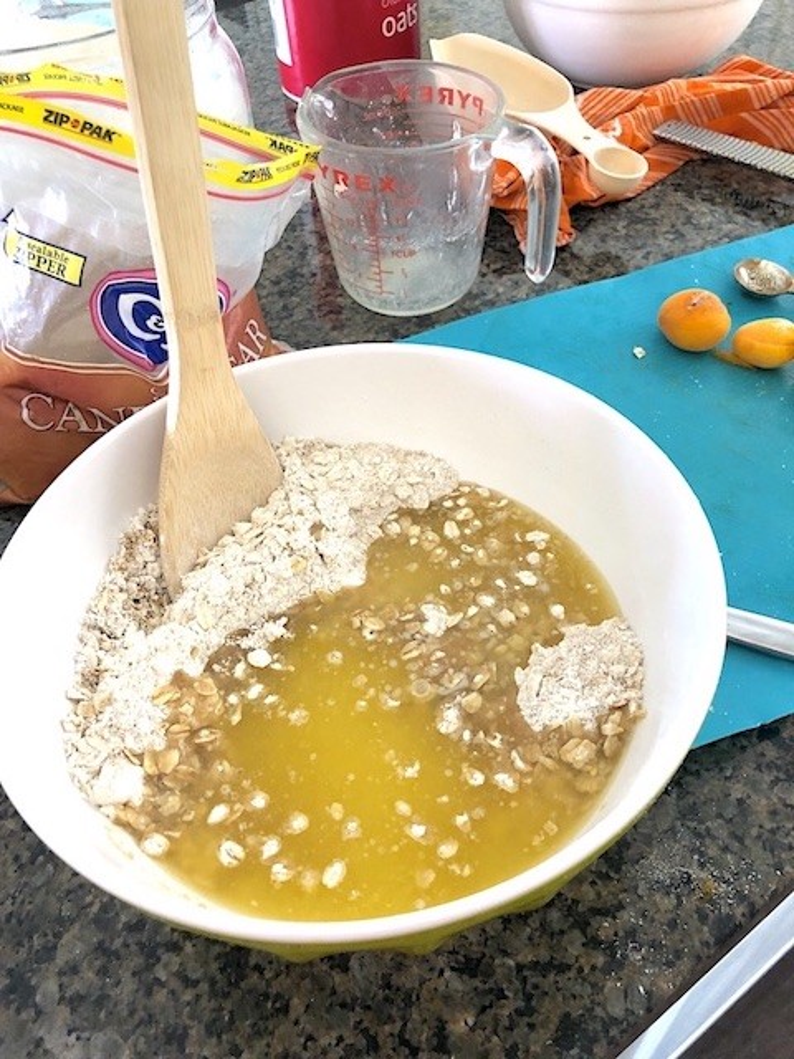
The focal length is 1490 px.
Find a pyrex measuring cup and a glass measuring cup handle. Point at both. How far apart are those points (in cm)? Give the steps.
Pyrex measuring cup: at (419, 179), depth: about 64.9 cm
Glass measuring cup handle: at (536, 192), depth: about 63.5 cm
Offset in the image plane: about 5.1 cm
Depth offset = 64.9 - 63.5 = 1.4 cm
Total distance = sqrt(offset in the image plane^2 + depth offset^2) = sqrt(5.1^2 + 1.4^2) = 5.3 cm
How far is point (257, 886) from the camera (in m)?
0.474
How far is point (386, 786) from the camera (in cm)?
49.5
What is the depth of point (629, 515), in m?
0.538
